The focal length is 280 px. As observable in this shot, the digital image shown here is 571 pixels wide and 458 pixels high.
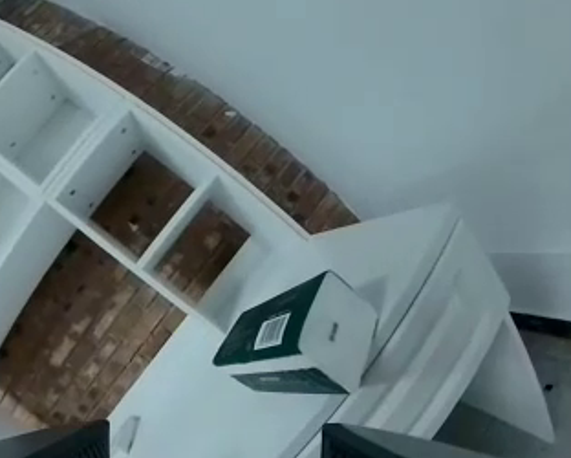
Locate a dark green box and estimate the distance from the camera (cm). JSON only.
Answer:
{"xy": [297, 332], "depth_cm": 20.0}

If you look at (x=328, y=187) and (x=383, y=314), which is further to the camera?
(x=328, y=187)

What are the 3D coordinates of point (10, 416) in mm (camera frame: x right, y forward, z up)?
(-831, 446, -549)

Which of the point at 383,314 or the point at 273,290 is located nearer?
the point at 383,314

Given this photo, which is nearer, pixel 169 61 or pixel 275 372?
pixel 275 372

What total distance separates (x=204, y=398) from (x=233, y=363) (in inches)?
8.55

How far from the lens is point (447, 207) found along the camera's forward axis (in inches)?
12.33

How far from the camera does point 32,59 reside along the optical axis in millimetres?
477

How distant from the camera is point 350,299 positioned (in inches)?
9.38

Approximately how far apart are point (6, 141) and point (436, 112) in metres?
1.034

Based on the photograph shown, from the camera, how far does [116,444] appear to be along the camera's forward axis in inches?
18.50

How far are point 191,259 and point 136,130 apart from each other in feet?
1.304

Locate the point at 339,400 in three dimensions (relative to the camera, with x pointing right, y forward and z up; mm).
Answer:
(55, 223, -150)

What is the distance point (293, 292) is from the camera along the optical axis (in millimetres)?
260

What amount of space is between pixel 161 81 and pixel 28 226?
2.186 feet

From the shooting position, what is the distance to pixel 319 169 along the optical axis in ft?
3.059

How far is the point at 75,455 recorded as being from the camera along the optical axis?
0.043 metres

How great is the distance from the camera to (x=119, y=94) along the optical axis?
523 mm
